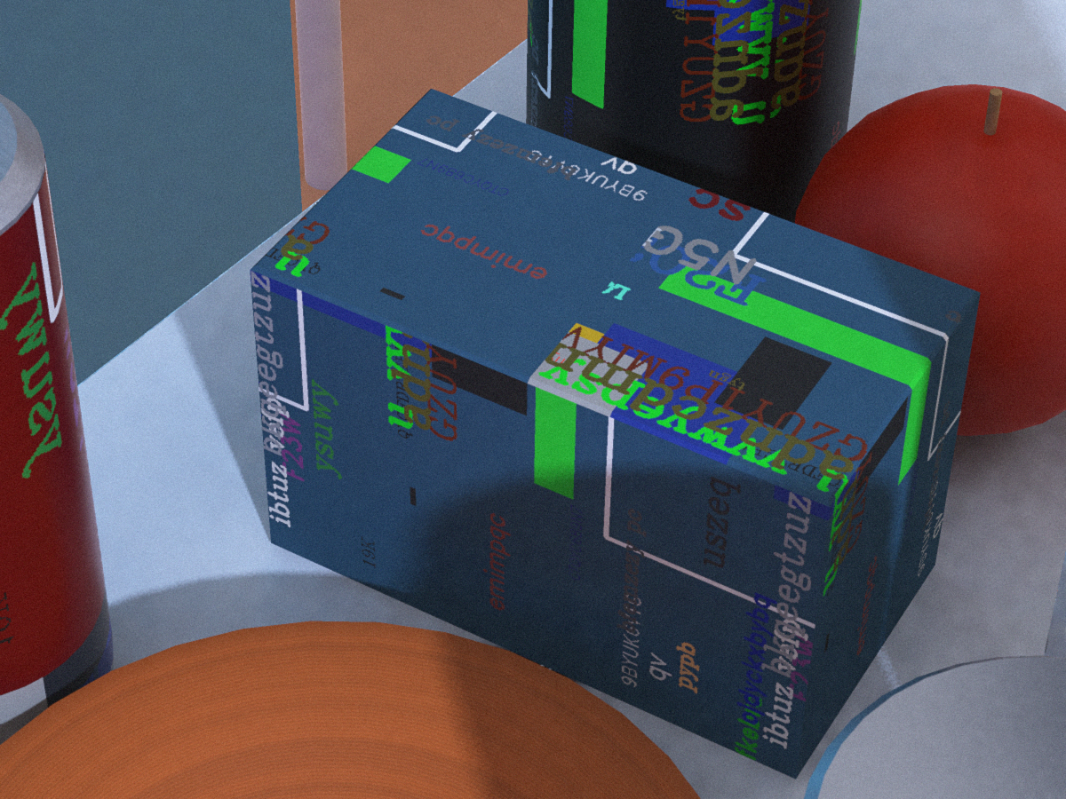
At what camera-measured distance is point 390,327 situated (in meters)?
0.516

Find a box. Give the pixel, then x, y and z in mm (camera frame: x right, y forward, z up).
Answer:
[610, 421], at (14, 500, -4)

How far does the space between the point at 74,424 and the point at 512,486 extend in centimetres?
8.4

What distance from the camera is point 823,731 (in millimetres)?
542

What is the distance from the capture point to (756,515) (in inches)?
19.49

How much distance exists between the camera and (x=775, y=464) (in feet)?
1.607

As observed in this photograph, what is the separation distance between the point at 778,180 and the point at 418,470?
124mm

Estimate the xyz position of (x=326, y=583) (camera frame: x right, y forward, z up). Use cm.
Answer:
(-4.3, 57.2, -3.8)

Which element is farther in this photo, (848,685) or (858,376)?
(848,685)

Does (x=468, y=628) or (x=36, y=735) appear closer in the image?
(x=36, y=735)

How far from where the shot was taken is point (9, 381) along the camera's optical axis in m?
0.472

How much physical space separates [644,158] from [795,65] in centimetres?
3.9

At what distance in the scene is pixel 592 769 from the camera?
51.8 centimetres

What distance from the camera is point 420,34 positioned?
194.1 centimetres

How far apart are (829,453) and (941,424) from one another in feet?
0.167

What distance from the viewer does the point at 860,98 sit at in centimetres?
69.2

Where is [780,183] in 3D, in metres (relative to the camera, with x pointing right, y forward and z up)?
(0.055, 0.614, 0.048)

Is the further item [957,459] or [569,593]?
[957,459]
